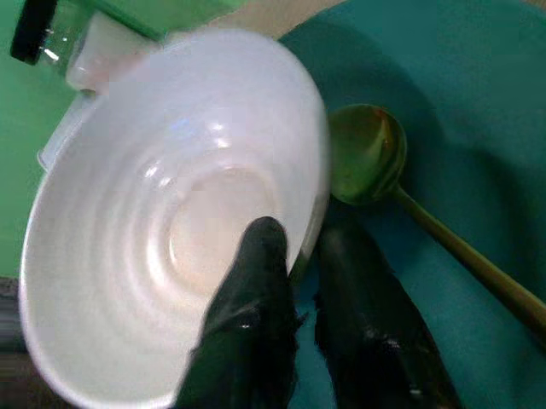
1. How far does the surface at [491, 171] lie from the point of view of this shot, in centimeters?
About 10.0 cm
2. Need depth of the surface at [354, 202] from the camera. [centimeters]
About 11.9 cm
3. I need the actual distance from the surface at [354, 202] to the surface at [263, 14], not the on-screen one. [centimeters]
About 19.3 cm
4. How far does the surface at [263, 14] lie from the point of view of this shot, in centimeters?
About 25.0 cm
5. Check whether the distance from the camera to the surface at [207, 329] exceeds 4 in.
No
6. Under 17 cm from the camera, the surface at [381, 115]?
Yes
